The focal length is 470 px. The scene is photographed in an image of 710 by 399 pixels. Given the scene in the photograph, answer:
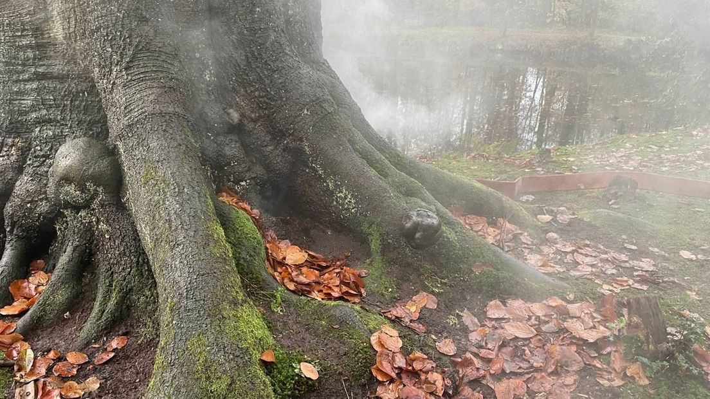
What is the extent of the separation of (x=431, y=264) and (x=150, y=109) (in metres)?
2.21

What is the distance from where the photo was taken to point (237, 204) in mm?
3432

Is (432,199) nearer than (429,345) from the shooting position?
No

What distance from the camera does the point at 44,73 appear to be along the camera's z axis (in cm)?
323

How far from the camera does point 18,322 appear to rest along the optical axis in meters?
2.87

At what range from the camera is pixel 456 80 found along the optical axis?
61.7ft

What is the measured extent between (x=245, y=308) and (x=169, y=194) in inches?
30.3

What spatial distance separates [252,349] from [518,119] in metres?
12.8

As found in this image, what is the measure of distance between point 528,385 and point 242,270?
6.02ft

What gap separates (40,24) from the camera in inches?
125

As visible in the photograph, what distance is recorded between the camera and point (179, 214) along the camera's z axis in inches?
101

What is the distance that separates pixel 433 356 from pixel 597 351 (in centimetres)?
114

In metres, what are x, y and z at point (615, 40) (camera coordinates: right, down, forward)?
(12.02, -7.35, 21.89)

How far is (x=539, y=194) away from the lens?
20.7 ft

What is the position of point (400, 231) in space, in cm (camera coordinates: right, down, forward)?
(33, 24, 350)

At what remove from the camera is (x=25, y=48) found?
10.6 ft

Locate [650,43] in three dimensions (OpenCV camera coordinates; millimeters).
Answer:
(11977, -6321, 19203)

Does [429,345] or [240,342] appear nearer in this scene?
[240,342]

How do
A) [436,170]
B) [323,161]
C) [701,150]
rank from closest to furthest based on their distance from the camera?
[323,161]
[436,170]
[701,150]

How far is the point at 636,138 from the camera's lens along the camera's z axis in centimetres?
940

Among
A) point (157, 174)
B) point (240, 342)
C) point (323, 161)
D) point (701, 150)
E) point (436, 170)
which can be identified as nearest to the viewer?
point (240, 342)

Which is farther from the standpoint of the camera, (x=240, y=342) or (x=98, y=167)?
(x=98, y=167)

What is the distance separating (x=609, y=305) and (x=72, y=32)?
163 inches
